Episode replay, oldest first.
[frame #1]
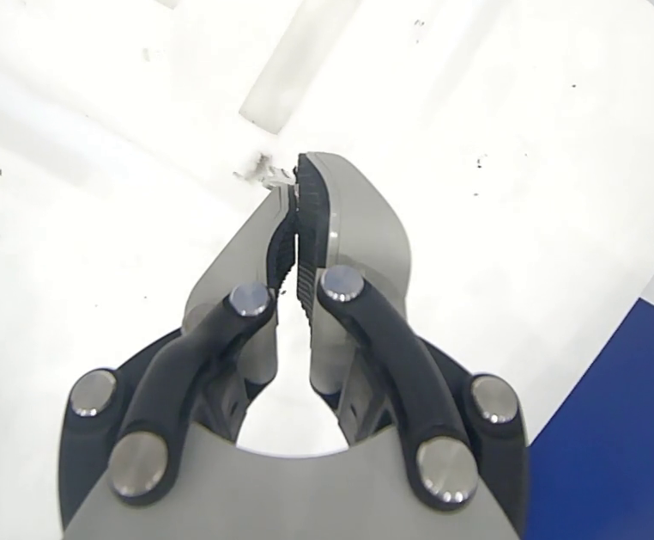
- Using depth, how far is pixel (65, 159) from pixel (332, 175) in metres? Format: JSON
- {"value_m": 0.181}
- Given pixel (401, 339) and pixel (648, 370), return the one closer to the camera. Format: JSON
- {"value": "pixel (401, 339)"}
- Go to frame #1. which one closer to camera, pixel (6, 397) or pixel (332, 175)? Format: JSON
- {"value": "pixel (332, 175)"}
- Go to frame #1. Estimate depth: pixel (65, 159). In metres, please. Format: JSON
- {"value_m": 0.208}
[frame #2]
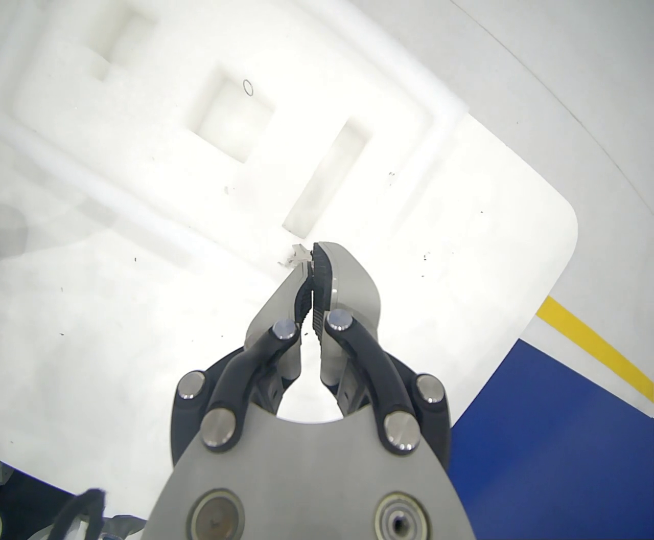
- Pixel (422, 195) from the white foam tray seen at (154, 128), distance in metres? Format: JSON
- {"value_m": 0.231}
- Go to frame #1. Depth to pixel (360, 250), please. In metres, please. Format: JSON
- {"value_m": 0.092}
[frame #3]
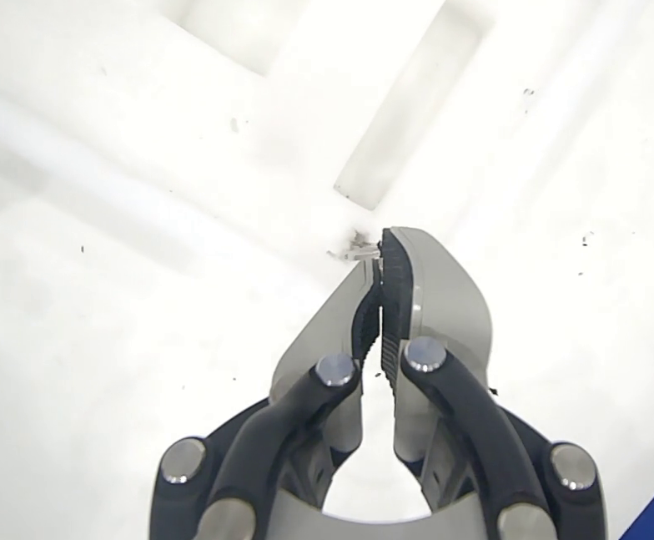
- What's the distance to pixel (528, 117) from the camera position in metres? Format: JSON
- {"value_m": 0.163}
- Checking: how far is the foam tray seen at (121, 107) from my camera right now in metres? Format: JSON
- {"value_m": 0.172}
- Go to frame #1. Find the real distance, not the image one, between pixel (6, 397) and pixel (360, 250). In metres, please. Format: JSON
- {"value_m": 0.286}
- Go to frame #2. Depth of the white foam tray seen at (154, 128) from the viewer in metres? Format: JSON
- {"value_m": 0.167}
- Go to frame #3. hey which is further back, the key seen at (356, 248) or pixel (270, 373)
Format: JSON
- {"value": "pixel (270, 373)"}
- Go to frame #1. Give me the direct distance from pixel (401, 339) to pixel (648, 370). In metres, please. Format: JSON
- {"value_m": 0.378}
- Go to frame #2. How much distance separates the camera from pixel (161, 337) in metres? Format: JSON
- {"value_m": 0.233}
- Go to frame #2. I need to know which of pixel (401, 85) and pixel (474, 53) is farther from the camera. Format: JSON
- {"value": "pixel (474, 53)"}
